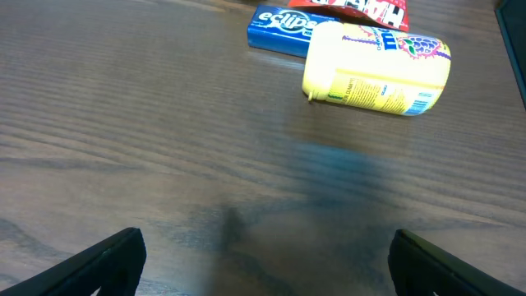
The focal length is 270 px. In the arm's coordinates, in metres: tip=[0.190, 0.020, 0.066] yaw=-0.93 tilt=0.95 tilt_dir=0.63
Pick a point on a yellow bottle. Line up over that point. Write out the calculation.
Yellow bottle: pixel (376, 69)
Where the gripper would land: (261, 263)
Gap right in the picture ≈ 0.073 m
Gap up in the picture ≈ 0.114 m
Picture right, in the arm's axes = (cos(yaw), sin(yaw)) = (cos(-0.93), sin(-0.93)) = (0.598, -0.802)
Picture up, in the arm's axes = (-sin(yaw), cos(yaw)) = (0.802, 0.598)
Move = gap right × picture right + gap up × picture up = 0.073 × (0.598, -0.802) + 0.114 × (0.802, 0.598) = (0.135, 0.010) m
Goal = tip + move = (0.190, 0.020) + (0.135, 0.010) = (0.325, 0.030) m
Distance to move = √(0.135² + 0.010²) = 0.135 m
Lined up to begin with (within 0.02 m)? 0.135 ≥ 0.02, so no
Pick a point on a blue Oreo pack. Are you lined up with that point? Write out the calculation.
Blue Oreo pack: pixel (280, 27)
Where the gripper would land: (261, 263)
Gap right in the picture ≈ 0.013 m
Gap up in the picture ≈ 0.186 m
Picture right, in the arm's axes = (cos(yaw), sin(yaw)) = (cos(-0.93), sin(-0.93)) = (0.598, -0.802)
Picture up, in the arm's axes = (-sin(yaw), cos(yaw)) = (0.802, 0.598)
Move = gap right × picture right + gap up × picture up = 0.013 × (0.598, -0.802) + 0.186 × (0.802, 0.598) = (0.157, 0.101) m
Goal = tip + move = (0.190, 0.020) + (0.157, 0.101) = (0.347, 0.121) m
Distance to move = √(0.157² + 0.101²) = 0.187 m
Lined up (within 0.02 m)? 0.187 ≥ 0.02, so no
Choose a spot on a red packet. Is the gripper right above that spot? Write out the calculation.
Red packet: pixel (386, 11)
Where the gripper would land: (261, 263)
Gap right in the picture ≈ 0.112 m
Gap up in the picture ≈ 0.214 m
Picture right, in the arm's axes = (cos(yaw), sin(yaw)) = (cos(-0.93), sin(-0.93)) = (0.598, -0.802)
Picture up, in the arm's axes = (-sin(yaw), cos(yaw)) = (0.802, 0.598)
Move = gap right × picture right + gap up × picture up = 0.112 × (0.598, -0.802) + 0.214 × (0.802, 0.598) = (0.239, 0.038) m
Goal = tip + move = (0.190, 0.020) + (0.239, 0.038) = (0.429, 0.058) m
Distance to move = √(0.239² + 0.038²) = 0.242 m
Lined up (within 0.02 m)? 0.242 ≥ 0.02, so no
